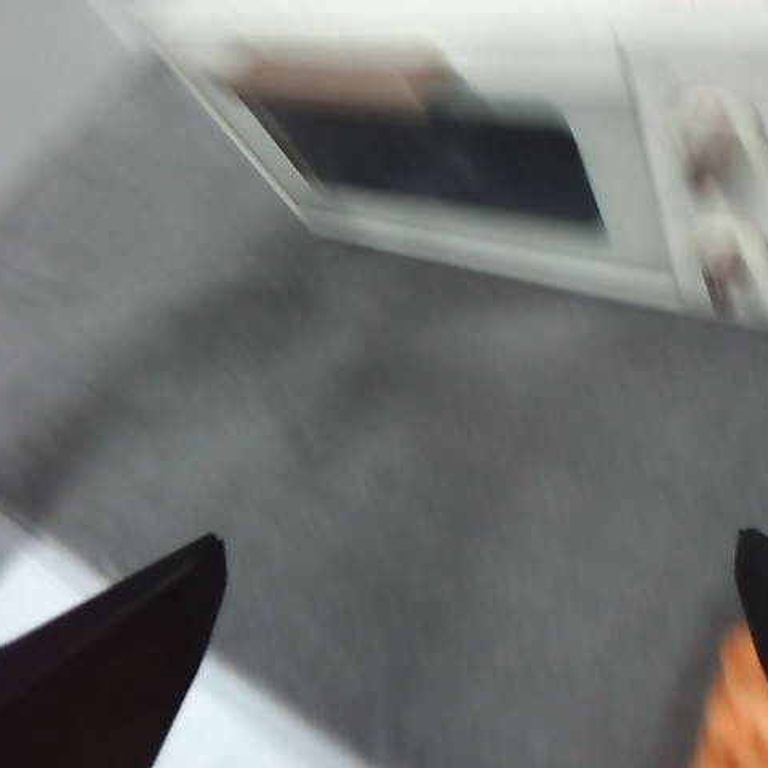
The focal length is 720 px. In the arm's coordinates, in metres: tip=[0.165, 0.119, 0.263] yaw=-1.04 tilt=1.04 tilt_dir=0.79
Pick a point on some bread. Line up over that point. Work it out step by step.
Bread: pixel (748, 720)
Spot straight below the gripper: (706, 761)
Error right in the picture ≈ 0.020 m
Error up in the picture ≈ 0.013 m
Picture right, in the arm's axes = (cos(yaw), sin(yaw)) = (cos(-1.04), sin(-1.04)) = (0.506, -0.862)
Picture up, in the arm's axes = (-sin(yaw), cos(yaw)) = (0.862, 0.506)
Move = error right · picture right + error up · picture up = 0.020 · (0.506, -0.862) + 0.013 · (0.862, 0.506) = (0.021, -0.011) m
Goal = tip + move = (0.165, 0.119) + (0.021, -0.011) = (0.186, 0.108) m
Distance to move = √(0.021² + (-0.011)²) = 0.024 m
Lined up before moving (within 0.02 m)? 0.024 ≥ 0.02, so no
